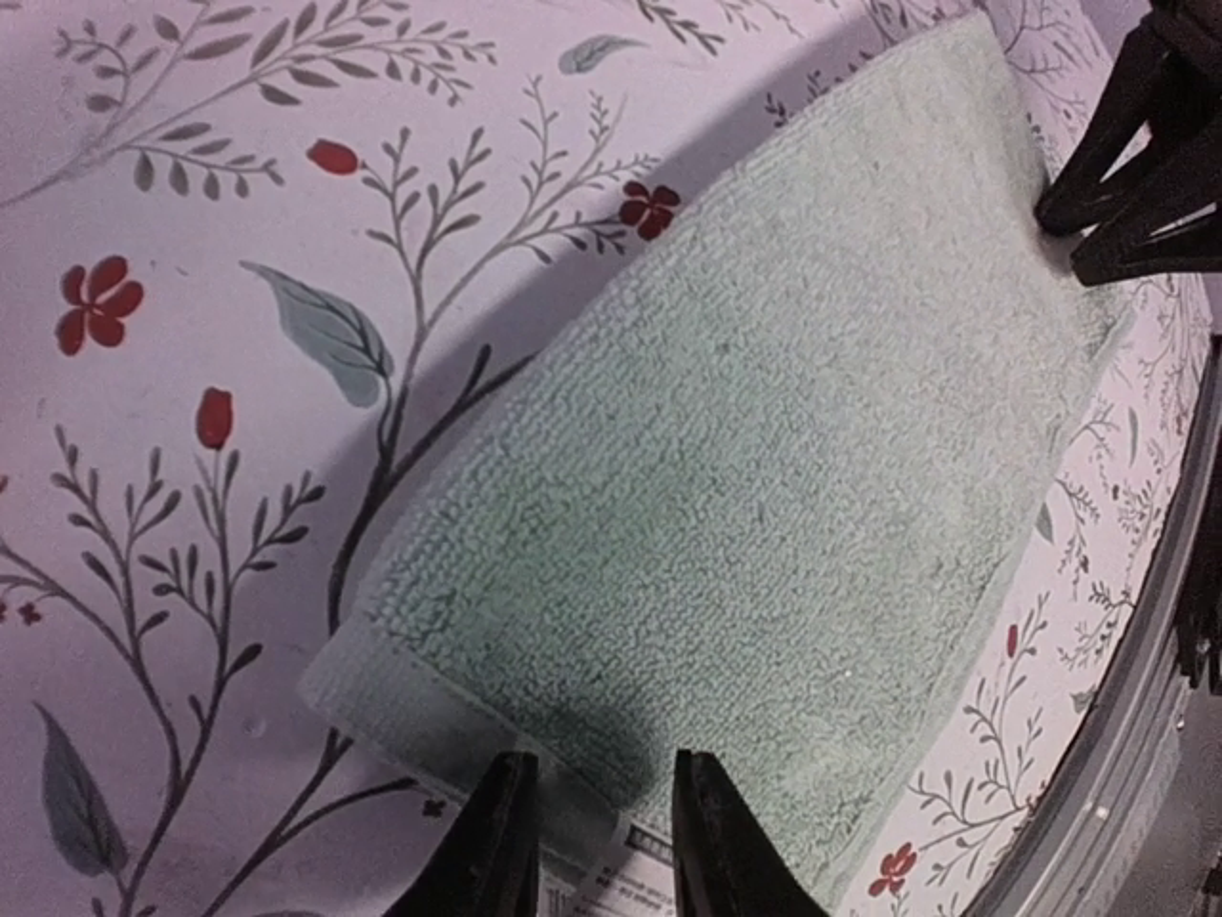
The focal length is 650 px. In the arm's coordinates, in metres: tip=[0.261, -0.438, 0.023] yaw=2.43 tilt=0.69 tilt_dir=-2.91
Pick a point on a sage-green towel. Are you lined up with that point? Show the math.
Sage-green towel: pixel (732, 533)
Going straight down, the gripper lands at: (580, 757)
Error right in the picture ≈ 0.030 m
Error up in the picture ≈ 0.039 m
Picture right, in the arm's axes = (cos(yaw), sin(yaw)) = (cos(2.43), sin(2.43)) = (-0.757, 0.653)
Picture up, in the arm's axes = (-sin(yaw), cos(yaw)) = (-0.653, -0.757)
Move = error right · picture right + error up · picture up = 0.030 · (-0.757, 0.653) + 0.039 · (-0.653, -0.757) = (-0.048, -0.010) m
Target = tip + move = (0.261, -0.438) + (-0.048, -0.010) = (0.213, -0.448) m
Length of the move = √((-0.048)² + (-0.010)²) = 0.049 m
Lined up (within 0.02 m)? 0.049 ≥ 0.02, so no
